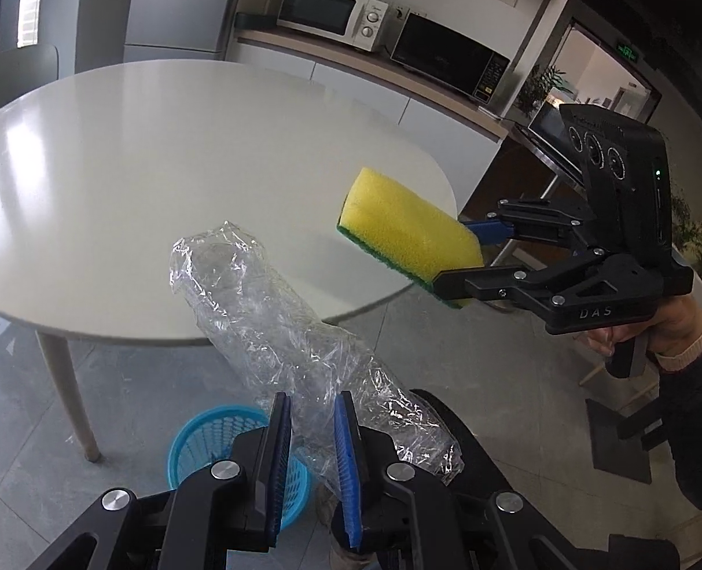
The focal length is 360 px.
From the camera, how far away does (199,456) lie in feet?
1.985

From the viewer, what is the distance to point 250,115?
481 mm

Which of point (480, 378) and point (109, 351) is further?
point (480, 378)

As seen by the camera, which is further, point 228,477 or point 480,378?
point 480,378

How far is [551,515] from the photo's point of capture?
95.7 centimetres

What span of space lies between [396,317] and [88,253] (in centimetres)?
116.0

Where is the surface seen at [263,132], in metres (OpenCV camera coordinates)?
(-0.113, -0.211, 0.448)

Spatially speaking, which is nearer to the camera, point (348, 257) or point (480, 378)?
point (348, 257)

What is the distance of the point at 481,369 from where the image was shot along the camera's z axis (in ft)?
4.295

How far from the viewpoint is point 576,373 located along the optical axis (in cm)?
156.3

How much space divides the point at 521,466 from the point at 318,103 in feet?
4.158

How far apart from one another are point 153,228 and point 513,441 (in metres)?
1.306

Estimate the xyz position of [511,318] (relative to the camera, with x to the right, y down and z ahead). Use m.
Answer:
(0.786, 0.146, 1.612)

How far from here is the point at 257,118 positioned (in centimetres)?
47.9

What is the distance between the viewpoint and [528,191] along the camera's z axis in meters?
1.754

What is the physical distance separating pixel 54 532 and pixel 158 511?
35.45 inches

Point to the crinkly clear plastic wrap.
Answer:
(272, 317)

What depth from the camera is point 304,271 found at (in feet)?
0.933
